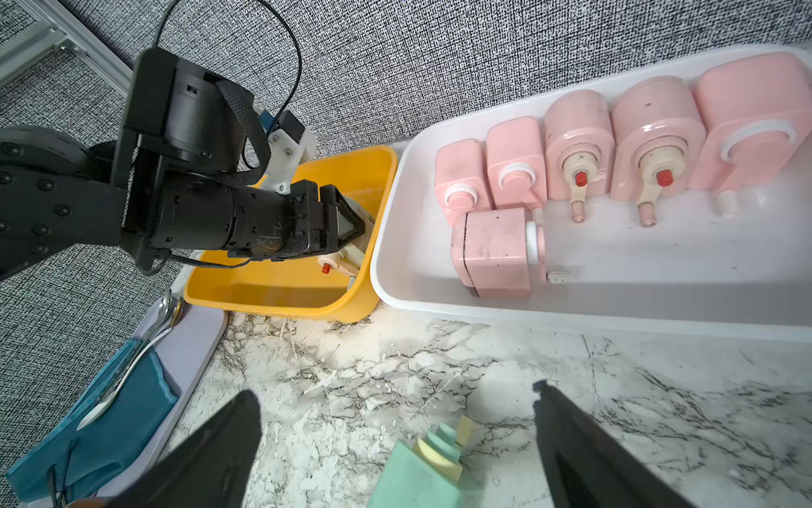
Prompt: How far would my fingertips travel in a straight line to get to the pink pencil sharpener at pixel (497, 238)? No need to be exact.
Response: Something like 18 centimeters.

Prompt: Say the depth of the white tray at pixel (703, 274). No need to be exact.
Response: Depth: 23 centimeters.

Prompt: left/right distance from the fingertips to the white tray at pixel (703, 274)
No need to be exact.
Response: I'd say 25 centimeters right.

